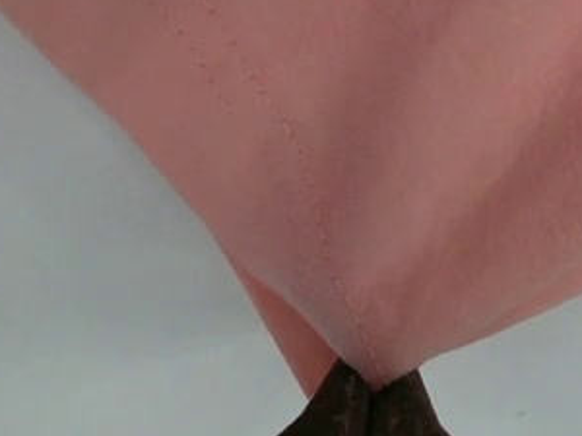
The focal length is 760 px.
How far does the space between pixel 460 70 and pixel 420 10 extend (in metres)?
0.012

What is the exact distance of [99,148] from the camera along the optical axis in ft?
0.476

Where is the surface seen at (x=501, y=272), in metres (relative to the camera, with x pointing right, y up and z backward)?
(0.039, -0.010, -0.136)

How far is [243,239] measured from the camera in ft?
0.475

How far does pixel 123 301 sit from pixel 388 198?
0.067 m

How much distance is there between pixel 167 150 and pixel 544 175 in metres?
0.067

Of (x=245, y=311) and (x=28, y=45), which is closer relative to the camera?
(x=28, y=45)

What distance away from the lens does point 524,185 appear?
131 mm

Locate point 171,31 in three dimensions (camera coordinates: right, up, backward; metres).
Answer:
(-0.019, 0.030, -0.130)

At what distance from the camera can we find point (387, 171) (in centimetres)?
13.3

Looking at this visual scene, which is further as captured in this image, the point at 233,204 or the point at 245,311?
the point at 245,311

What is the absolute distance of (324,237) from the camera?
139mm

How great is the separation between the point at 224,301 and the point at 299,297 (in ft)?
0.103

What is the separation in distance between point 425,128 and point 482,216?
19 mm

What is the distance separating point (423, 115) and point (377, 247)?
2.5 centimetres

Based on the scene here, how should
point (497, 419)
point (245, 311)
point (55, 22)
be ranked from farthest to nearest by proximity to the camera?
point (497, 419) → point (245, 311) → point (55, 22)

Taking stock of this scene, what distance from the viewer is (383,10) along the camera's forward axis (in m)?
0.123

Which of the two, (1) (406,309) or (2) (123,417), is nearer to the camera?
(1) (406,309)

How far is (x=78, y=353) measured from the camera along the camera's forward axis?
18.0 centimetres

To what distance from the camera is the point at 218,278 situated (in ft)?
0.536

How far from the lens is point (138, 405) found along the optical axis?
7.54 inches

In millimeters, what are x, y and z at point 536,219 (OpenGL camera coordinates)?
(44, 0, -132)

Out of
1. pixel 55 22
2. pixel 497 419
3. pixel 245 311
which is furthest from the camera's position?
pixel 497 419
